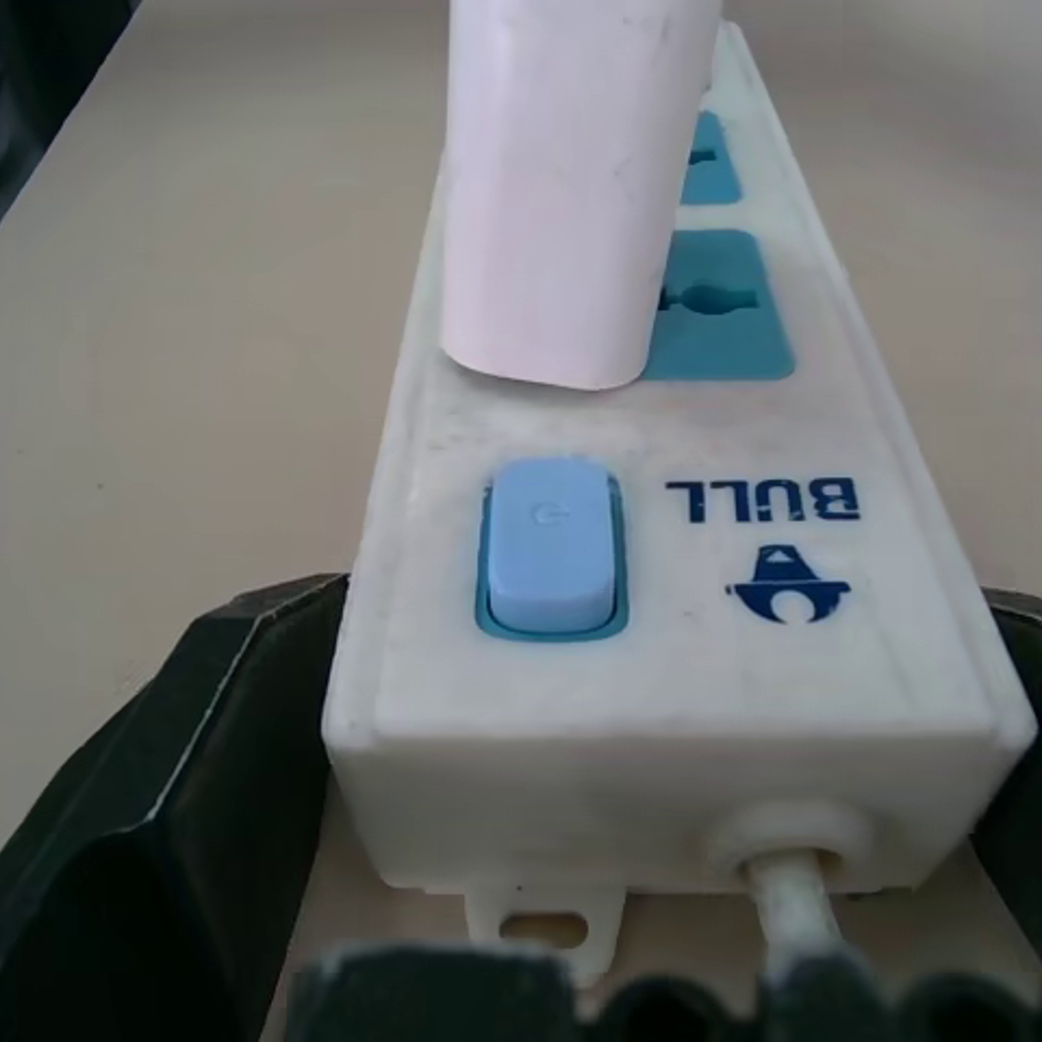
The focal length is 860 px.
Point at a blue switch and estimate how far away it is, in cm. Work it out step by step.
Pixel: (554, 554)
Edge pixels: (487, 545), (615, 545)
Size in the image = 615 - 487 = 128 px
True size ≈ 1.1 cm
Depth = focal length · true size / size in the image = 860 · 1.1 / 128 = 7.4 cm
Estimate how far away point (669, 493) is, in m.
0.082
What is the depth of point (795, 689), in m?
0.067
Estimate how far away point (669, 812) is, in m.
0.070
